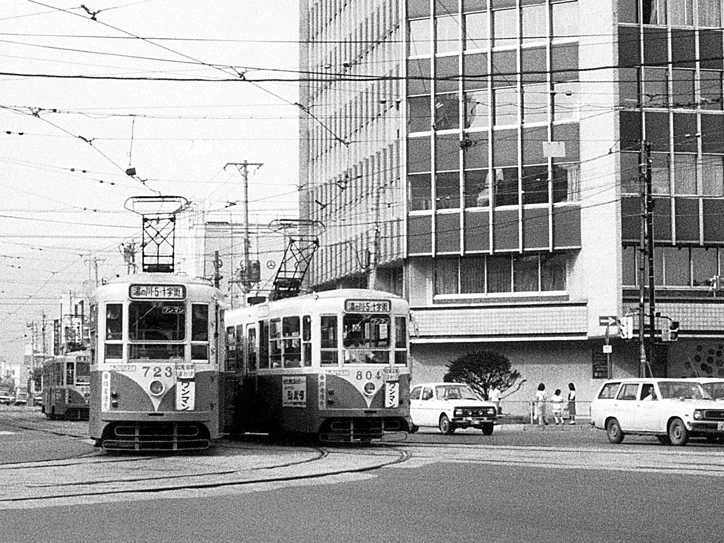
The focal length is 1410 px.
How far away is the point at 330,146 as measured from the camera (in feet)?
247

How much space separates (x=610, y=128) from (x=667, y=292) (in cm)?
683

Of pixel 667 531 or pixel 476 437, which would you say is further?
pixel 476 437

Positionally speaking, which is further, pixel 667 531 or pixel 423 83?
pixel 423 83

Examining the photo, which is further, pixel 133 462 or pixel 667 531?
pixel 133 462

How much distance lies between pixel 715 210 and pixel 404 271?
13081 mm

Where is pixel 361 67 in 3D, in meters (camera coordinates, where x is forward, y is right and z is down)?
(66.05, -0.03, -9.60)

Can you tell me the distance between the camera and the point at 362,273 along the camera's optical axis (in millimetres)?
66611

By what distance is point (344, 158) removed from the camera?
2816 inches

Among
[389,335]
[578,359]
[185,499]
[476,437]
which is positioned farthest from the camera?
[578,359]

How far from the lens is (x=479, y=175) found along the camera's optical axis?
57.3 metres

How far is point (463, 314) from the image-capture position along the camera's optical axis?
57262 millimetres

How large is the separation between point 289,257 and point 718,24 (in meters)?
28.4

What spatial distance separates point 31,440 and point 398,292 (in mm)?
29390

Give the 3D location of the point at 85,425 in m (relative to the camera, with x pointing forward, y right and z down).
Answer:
(48.13, -9.46, 5.27)

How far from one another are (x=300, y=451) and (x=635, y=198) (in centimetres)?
3132

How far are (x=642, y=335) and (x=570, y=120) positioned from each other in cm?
1380

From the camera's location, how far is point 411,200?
5901cm

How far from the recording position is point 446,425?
3858 centimetres

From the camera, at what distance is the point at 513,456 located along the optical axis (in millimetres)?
24982

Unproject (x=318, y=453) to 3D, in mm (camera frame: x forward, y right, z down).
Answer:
(25861, -794, 3317)

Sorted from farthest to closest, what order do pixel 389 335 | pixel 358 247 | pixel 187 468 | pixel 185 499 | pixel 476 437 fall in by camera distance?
1. pixel 358 247
2. pixel 476 437
3. pixel 389 335
4. pixel 187 468
5. pixel 185 499

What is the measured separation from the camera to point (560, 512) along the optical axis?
1429 cm
